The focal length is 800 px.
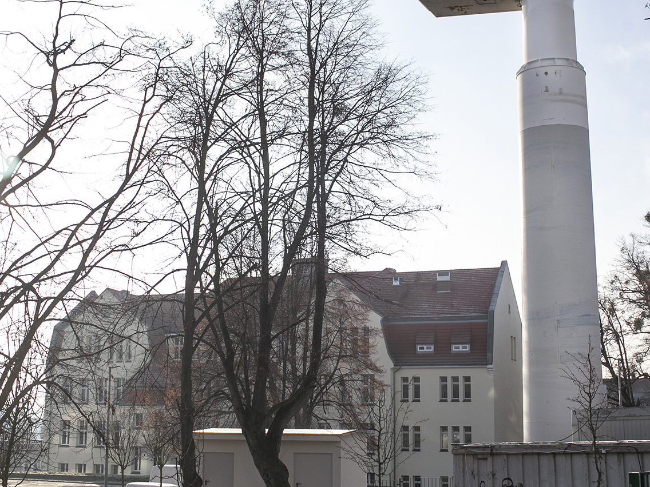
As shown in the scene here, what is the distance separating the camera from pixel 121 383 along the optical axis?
45.6m

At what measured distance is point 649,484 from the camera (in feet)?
29.0

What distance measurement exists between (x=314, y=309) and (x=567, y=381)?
722cm

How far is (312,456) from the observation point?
29.0 m

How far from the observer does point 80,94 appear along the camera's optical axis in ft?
40.6

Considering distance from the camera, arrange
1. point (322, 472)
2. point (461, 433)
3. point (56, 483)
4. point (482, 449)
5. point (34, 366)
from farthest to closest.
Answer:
point (56, 483)
point (461, 433)
point (322, 472)
point (482, 449)
point (34, 366)

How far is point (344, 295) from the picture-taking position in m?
44.6

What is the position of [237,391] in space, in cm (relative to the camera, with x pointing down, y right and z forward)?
(387, -230, 2132)

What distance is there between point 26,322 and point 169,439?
26.0 feet

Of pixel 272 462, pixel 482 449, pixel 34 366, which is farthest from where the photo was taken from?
pixel 272 462

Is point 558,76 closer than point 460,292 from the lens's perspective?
Yes

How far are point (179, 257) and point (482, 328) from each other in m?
33.4

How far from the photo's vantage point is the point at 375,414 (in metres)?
41.4

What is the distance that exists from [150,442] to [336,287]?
44.0 feet

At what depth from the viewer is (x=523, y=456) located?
15.2 m

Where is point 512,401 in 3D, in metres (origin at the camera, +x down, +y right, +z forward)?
(9.96, 11.84, 50.76)

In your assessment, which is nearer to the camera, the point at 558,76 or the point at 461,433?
the point at 558,76

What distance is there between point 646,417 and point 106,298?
46.3ft

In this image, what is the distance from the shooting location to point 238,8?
21.5 metres

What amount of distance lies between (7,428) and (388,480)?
31.3 metres

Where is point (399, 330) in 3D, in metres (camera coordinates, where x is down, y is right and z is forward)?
(5.47, 4.72, 50.66)

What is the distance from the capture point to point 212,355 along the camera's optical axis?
101 ft

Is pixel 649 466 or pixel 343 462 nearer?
pixel 649 466
